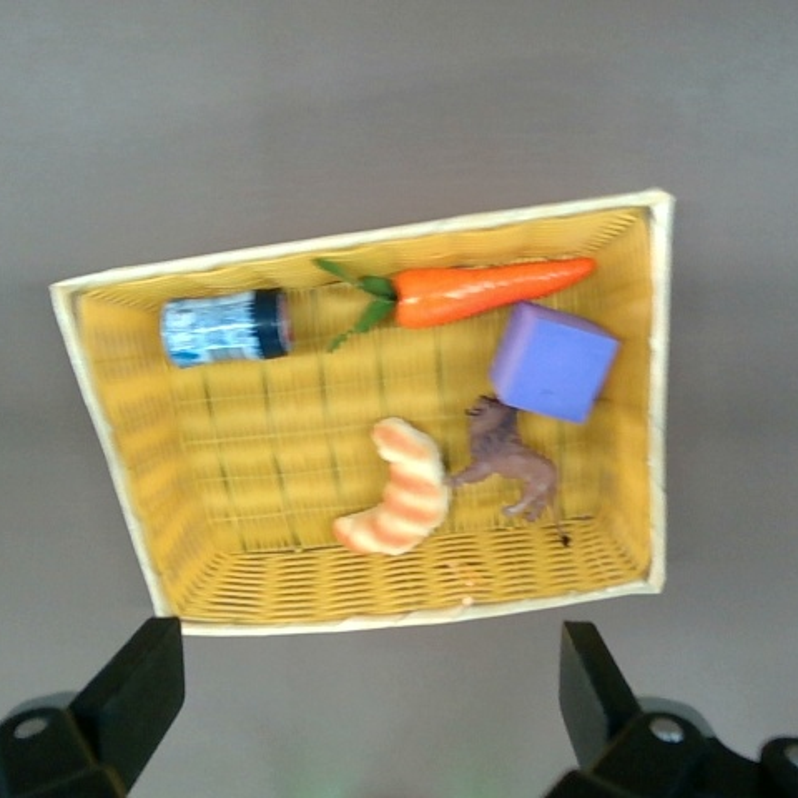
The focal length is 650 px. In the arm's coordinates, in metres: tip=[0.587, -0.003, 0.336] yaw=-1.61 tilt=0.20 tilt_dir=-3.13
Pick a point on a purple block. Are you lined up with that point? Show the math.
Purple block: pixel (552, 364)
Going straight down, the gripper lands at: (396, 340)
Error right in the picture ≈ 0.103 m
Error up in the picture ≈ -0.003 m
Picture right, in the arm's axes = (cos(yaw), sin(yaw)) = (cos(-1.61), sin(-1.61)) = (-0.039, -0.999)
Picture up, in the arm's axes = (-sin(yaw), cos(yaw)) = (0.999, -0.039)
Move = error right * picture right + error up * picture up = 0.103 * (-0.039, -0.999) + (-0.003) * (0.999, -0.039) = (-0.007, -0.103) m
Goal = tip + move = (0.587, -0.003) + (-0.007, -0.103) = (0.580, -0.106) m
Distance to move = sqrt((-0.007)^2 + (-0.103)^2) = 0.103 m
Lined up (within 0.02 m)? 0.103 >= 0.02, so no
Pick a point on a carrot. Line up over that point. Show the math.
Carrot: pixel (426, 298)
Going straight down, the gripper lands at: (396, 340)
Error right in the picture ≈ 0.021 m
Error up in the picture ≈ 0.038 m
Picture right, in the arm's axes = (cos(yaw), sin(yaw)) = (cos(-1.61), sin(-1.61)) = (-0.039, -0.999)
Picture up, in the arm's axes = (-sin(yaw), cos(yaw)) = (0.999, -0.039)
Move = error right * picture right + error up * picture up = 0.021 * (-0.039, -0.999) + 0.038 * (0.999, -0.039) = (0.037, -0.022) m
Goal = tip + move = (0.587, -0.003) + (0.037, -0.022) = (0.624, -0.025) m
Distance to move = sqrt(0.037^2 + (-0.022)^2) = 0.043 m
Lined up to begin with (within 0.02 m)? 0.043 >= 0.02, so no
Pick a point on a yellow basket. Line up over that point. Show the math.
Yellow basket: pixel (238, 458)
Going straight down, the gripper lands at: (396, 340)
Error right in the picture ≈ -0.128 m
Error up in the picture ≈ -0.095 m
Picture right, in the arm's axes = (cos(yaw), sin(yaw)) = (cos(-1.61), sin(-1.61)) = (-0.039, -0.999)
Picture up, in the arm's axes = (-sin(yaw), cos(yaw)) = (0.999, -0.039)
Move = error right * picture right + error up * picture up = -0.128 * (-0.039, -0.999) + (-0.095) * (0.999, -0.039) = (-0.090, 0.132) m
Goal = tip + move = (0.587, -0.003) + (-0.090, 0.132) = (0.497, 0.129) m
Distance to move = sqrt((-0.090)^2 + 0.132^2) = 0.160 m
Lined up to begin with (within 0.02 m)? 0.160 >= 0.02, so no
